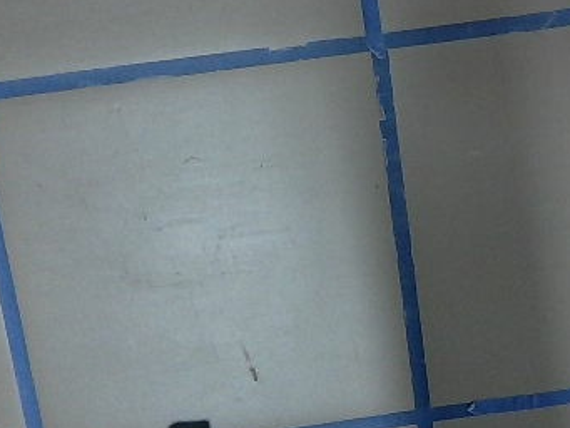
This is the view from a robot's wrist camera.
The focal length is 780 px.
1. how far apart the surface at column 433, row 44 and the surface at column 517, row 315
178 mm
2. How far into the scene is the surface at column 194, row 361, counting from the camera?
500 mm
3. What depth does the camera see the surface at column 550, row 102 at?
450 mm
4. How far does the camera sit from the surface at column 433, row 44?
446 mm
5. What's the range from the camera to the surface at column 55, row 290?
494 mm
6. how far away is the surface at column 264, row 0 from the camera in this shot
447 mm
7. Need depth of the surface at column 517, row 315 from the camera.
481 mm
